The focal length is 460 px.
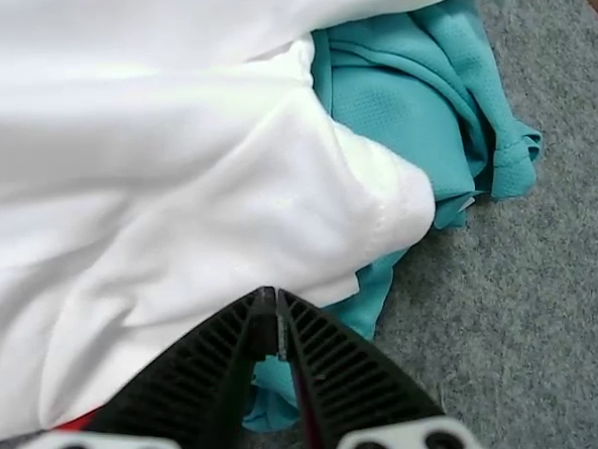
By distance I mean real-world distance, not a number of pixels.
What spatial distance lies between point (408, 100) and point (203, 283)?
9.1 centimetres

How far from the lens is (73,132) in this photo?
0.109 m

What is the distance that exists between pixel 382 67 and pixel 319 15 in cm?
3.3

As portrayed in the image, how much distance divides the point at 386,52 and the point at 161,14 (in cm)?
7.4

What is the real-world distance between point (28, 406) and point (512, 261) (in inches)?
8.70

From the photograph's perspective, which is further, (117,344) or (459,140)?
(459,140)

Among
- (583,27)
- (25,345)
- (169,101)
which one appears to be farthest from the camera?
(583,27)

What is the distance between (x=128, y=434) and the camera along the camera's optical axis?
0.258ft

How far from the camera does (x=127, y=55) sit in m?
0.131

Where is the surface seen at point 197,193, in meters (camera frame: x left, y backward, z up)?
(0.026, -0.118, 0.008)

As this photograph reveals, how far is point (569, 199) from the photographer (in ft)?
0.866

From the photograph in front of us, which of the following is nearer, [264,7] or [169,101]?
[169,101]

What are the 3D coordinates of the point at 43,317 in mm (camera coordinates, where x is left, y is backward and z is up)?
(71, -127, -26)

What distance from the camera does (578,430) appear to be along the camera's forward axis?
0.226 metres

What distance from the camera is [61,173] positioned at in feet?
0.378

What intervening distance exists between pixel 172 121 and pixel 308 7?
5.7 centimetres

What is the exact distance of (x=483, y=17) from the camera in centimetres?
28.1

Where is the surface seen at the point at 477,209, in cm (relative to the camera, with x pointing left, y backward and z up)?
(-9.4, -24.3, 0.8)

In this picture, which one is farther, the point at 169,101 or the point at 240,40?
the point at 240,40

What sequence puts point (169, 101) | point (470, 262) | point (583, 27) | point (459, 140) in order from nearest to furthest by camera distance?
point (169, 101) → point (459, 140) → point (470, 262) → point (583, 27)

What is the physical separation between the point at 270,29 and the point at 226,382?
0.317 ft

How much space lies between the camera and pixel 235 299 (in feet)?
0.426

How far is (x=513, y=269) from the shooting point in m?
0.240
